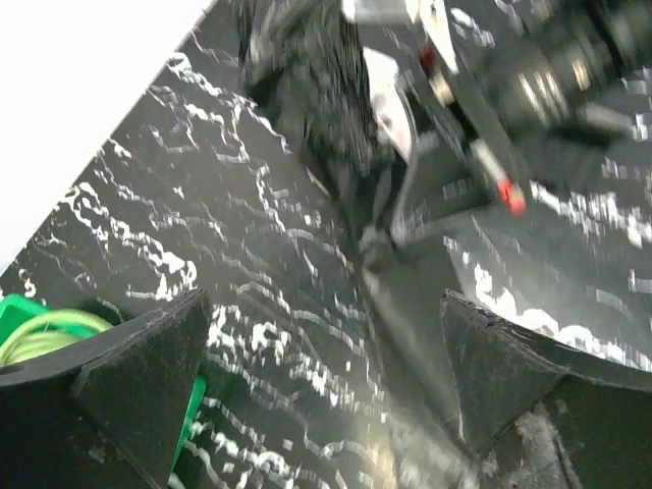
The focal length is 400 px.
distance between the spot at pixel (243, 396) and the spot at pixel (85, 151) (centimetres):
36.1
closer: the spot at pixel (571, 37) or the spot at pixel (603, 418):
spot at pixel (603, 418)
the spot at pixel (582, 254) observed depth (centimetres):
39.2
